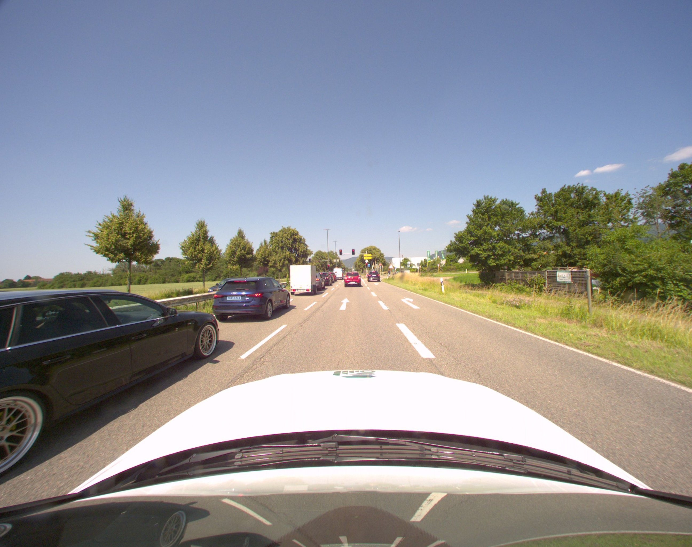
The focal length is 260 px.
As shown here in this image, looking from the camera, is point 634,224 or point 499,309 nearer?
point 499,309

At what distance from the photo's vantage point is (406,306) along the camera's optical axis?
435 inches

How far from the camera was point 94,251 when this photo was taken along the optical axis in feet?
77.0

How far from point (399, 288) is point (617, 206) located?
939 inches

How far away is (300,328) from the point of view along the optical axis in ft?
23.6

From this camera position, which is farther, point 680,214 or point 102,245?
point 680,214

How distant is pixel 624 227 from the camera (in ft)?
72.4

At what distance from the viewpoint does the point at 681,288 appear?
36.3 ft

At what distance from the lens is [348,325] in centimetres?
743

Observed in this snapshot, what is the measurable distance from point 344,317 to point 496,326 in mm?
4466

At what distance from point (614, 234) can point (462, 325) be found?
79.4 feet

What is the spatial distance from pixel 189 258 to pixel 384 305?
34.5 metres

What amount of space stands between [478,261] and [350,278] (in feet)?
43.5

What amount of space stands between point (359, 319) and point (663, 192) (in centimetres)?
3727

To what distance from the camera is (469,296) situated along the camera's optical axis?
1436cm

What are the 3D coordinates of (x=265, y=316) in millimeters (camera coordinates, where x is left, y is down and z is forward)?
(2807, 1442, 8553)

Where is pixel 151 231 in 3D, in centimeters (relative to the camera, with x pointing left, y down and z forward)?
(1955, -396, 2543)

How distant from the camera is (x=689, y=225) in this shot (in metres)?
23.7

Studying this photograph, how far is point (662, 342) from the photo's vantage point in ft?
17.2

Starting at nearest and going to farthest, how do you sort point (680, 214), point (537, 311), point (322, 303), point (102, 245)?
1. point (537, 311)
2. point (322, 303)
3. point (102, 245)
4. point (680, 214)

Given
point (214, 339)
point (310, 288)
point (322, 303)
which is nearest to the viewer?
point (214, 339)

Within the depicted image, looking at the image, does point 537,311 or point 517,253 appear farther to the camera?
point 517,253

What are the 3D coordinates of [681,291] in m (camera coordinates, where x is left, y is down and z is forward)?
(-14.13, 0.82, 11.05)
